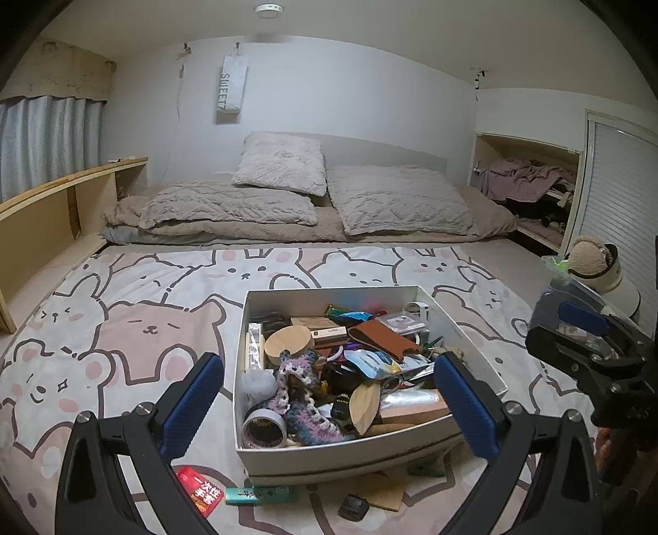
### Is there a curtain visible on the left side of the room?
Yes, there is.

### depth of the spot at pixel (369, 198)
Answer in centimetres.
~97.3 centimetres

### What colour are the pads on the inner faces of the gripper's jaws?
The pads are blue.

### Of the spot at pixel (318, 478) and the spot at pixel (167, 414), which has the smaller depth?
The spot at pixel (167, 414)

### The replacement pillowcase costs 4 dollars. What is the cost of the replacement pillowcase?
The replacement pillowcase costs 4 dollars.

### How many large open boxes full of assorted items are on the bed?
One box.

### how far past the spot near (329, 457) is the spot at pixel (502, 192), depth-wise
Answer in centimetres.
~96.4 centimetres

